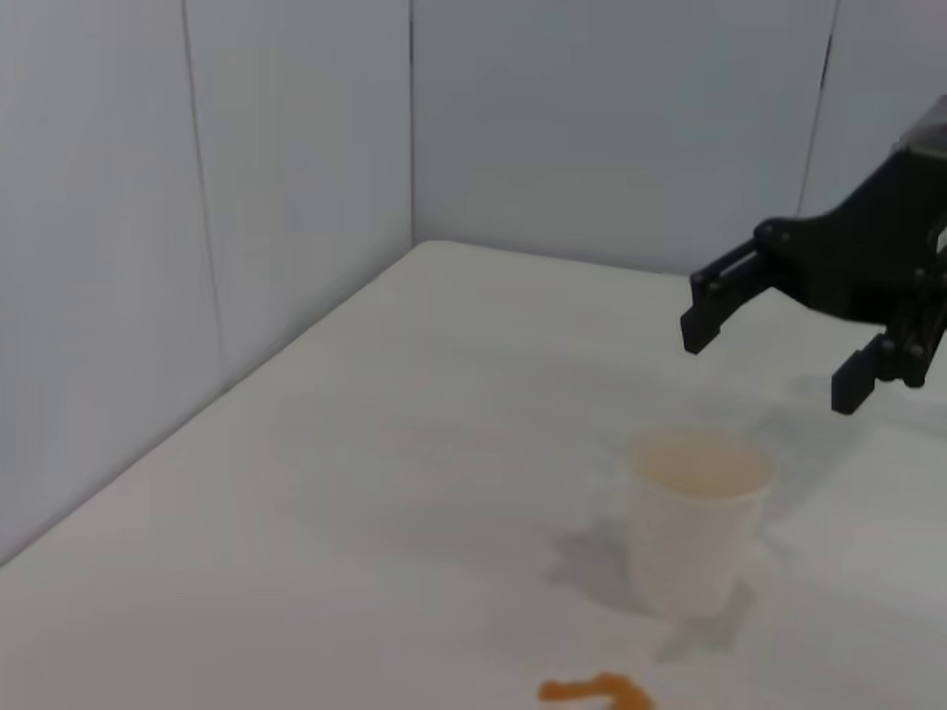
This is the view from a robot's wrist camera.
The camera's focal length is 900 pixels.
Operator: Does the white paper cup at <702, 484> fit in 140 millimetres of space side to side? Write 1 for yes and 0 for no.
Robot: 1
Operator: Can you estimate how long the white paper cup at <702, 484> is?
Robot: 96 millimetres or so.
